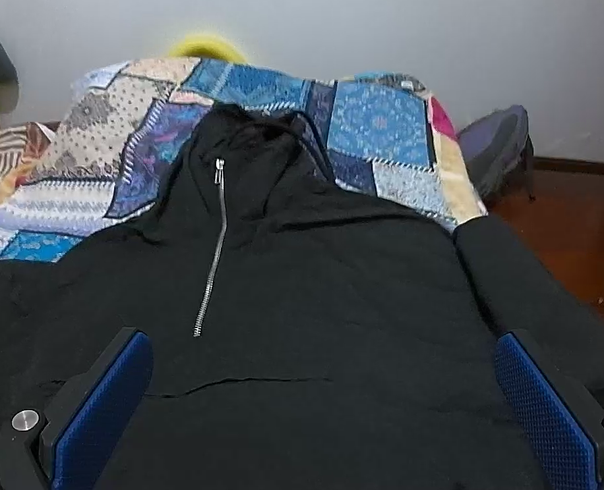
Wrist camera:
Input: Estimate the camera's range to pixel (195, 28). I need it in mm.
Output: Around 1309 mm.
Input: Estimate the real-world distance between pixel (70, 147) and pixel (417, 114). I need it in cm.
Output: Around 65.3 cm.
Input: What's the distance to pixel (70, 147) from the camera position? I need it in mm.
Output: Around 583 mm.
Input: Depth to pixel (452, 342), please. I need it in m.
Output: Around 0.265 m.
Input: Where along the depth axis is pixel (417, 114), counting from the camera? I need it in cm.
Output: Around 76.5 cm.
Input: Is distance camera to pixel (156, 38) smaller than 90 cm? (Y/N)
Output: N.
